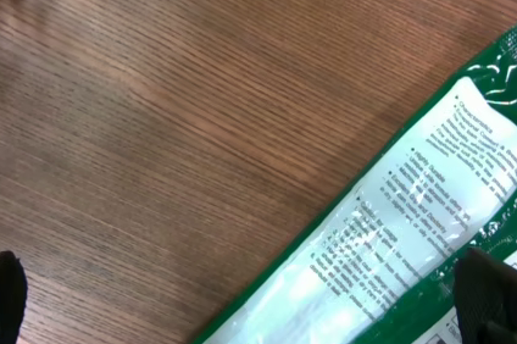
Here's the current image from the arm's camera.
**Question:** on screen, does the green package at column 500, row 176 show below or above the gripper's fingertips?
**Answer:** above

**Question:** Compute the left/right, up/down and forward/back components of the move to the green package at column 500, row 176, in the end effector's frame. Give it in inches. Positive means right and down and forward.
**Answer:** (4.5, 0.9, 3.2)

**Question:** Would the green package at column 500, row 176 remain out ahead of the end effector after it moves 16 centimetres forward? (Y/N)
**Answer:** N

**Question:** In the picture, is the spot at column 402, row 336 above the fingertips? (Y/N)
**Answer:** N

